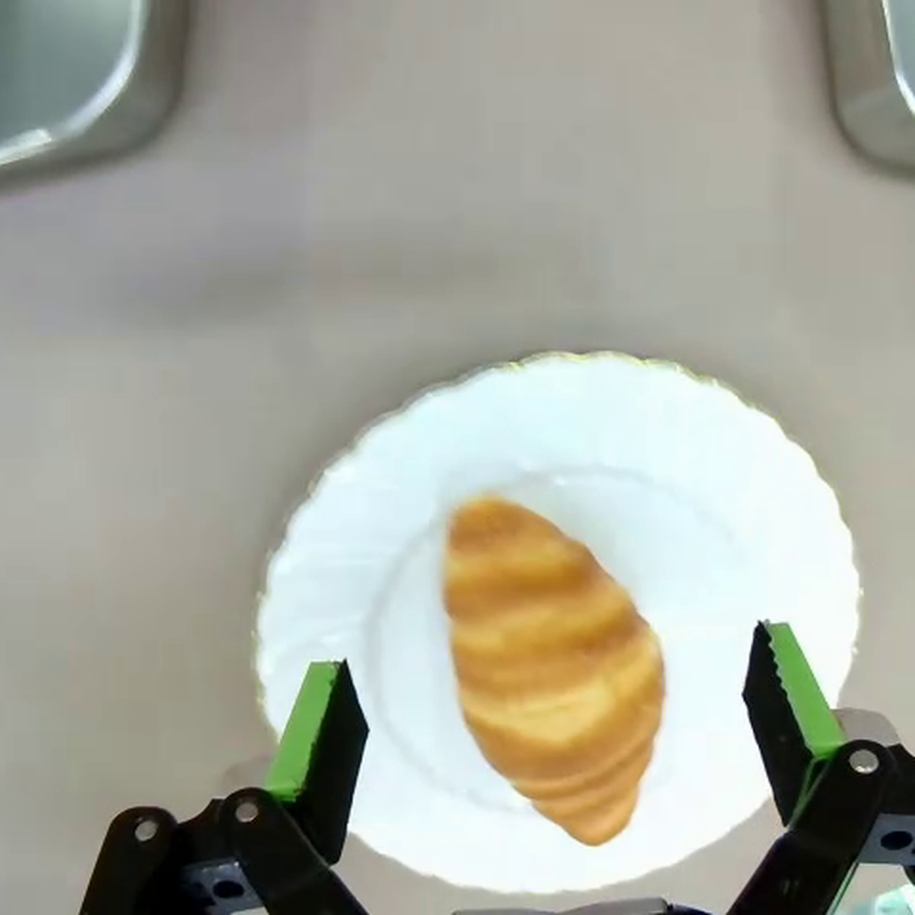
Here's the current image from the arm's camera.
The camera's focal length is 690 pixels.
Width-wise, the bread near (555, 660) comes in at 6.8 cm.
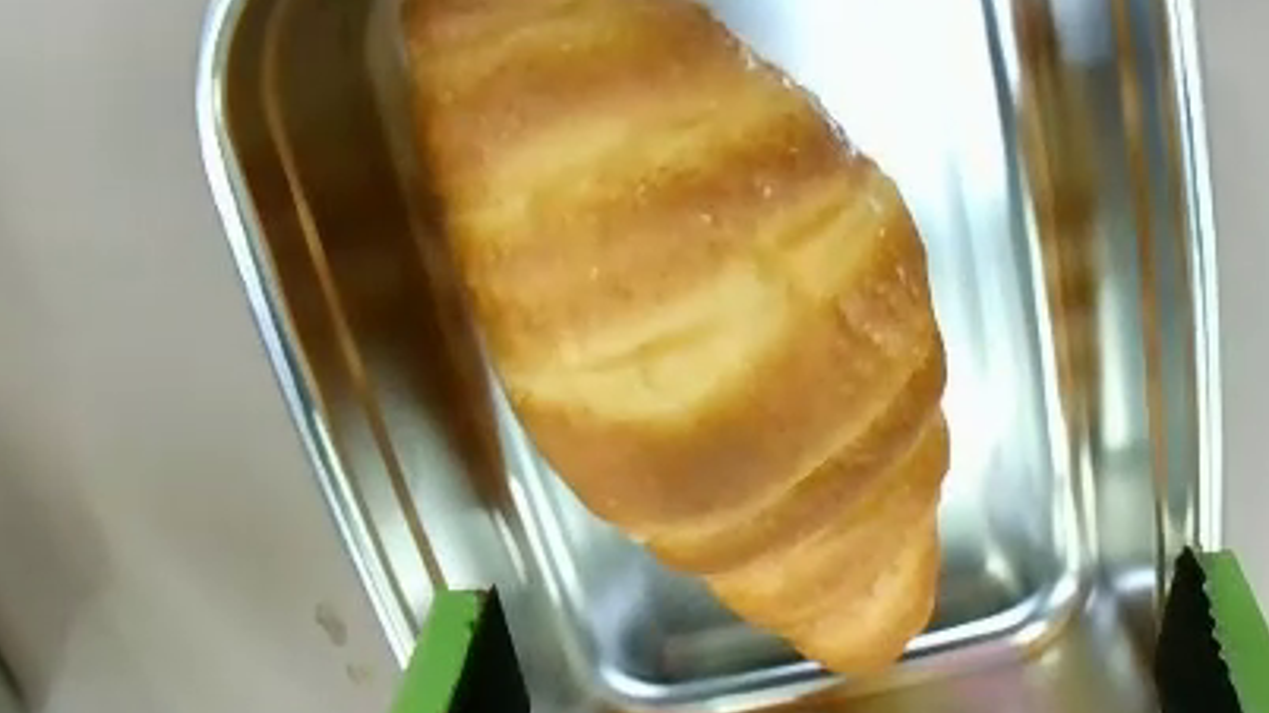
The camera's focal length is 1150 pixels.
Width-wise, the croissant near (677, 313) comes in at 6.4 cm.
